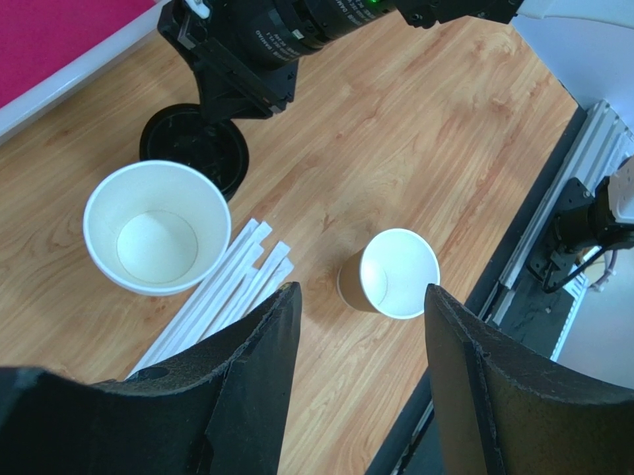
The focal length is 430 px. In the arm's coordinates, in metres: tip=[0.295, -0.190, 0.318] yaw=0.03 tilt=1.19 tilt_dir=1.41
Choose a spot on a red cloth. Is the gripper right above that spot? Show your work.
Red cloth: at (7, 41)
Going straight down, the gripper lands at: (232, 337)
Error right in the image: about -0.194 m
Error up in the image: about 0.204 m
Image right, in the arm's axes = (cos(yaw), sin(yaw)) = (cos(0.03), sin(0.03)) = (1.000, 0.030)
Image up, in the arm's axes = (-sin(yaw), cos(yaw)) = (-0.030, 1.000)
Move = error right * image right + error up * image up = -0.194 * (1.000, 0.030) + 0.204 * (-0.030, 1.000) = (-0.200, 0.198) m
New position = tip + move = (0.295, -0.190) + (-0.200, 0.198) = (0.095, 0.008) m
Length of the move = sqrt((-0.200)^2 + 0.198^2) = 0.281 m
Lined up (within 0.02 m)? 0.281 >= 0.02, so no
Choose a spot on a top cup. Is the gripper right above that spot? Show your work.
Top cup: at (157, 223)
Going straight down, the gripper lands at: (232, 337)
Error right in the image: about -0.078 m
Error up in the image: about 0.087 m
Image right, in the arm's axes = (cos(yaw), sin(yaw)) = (cos(0.03), sin(0.03)) = (1.000, 0.030)
Image up, in the arm's axes = (-sin(yaw), cos(yaw)) = (-0.030, 1.000)
Move = error right * image right + error up * image up = -0.078 * (1.000, 0.030) + 0.087 * (-0.030, 1.000) = (-0.081, 0.085) m
New position = tip + move = (0.295, -0.190) + (-0.081, 0.085) = (0.214, -0.105) m
Length of the move = sqrt((-0.081)^2 + 0.085^2) = 0.117 m
Lined up (within 0.02 m)? 0.117 >= 0.02, so no
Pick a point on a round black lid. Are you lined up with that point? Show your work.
Round black lid: at (189, 142)
Going straight down, the gripper lands at: (232, 337)
Error right in the image: about -0.062 m
Error up in the image: about 0.169 m
Image right, in the arm's axes = (cos(yaw), sin(yaw)) = (cos(0.03), sin(0.03)) = (1.000, 0.030)
Image up, in the arm's axes = (-sin(yaw), cos(yaw)) = (-0.030, 1.000)
Move = error right * image right + error up * image up = -0.062 * (1.000, 0.030) + 0.169 * (-0.030, 1.000) = (-0.067, 0.167) m
New position = tip + move = (0.295, -0.190) + (-0.067, 0.167) = (0.228, -0.023) m
Length of the move = sqrt((-0.067)^2 + 0.167^2) = 0.180 m
Lined up (within 0.02 m)? 0.180 >= 0.02, so no
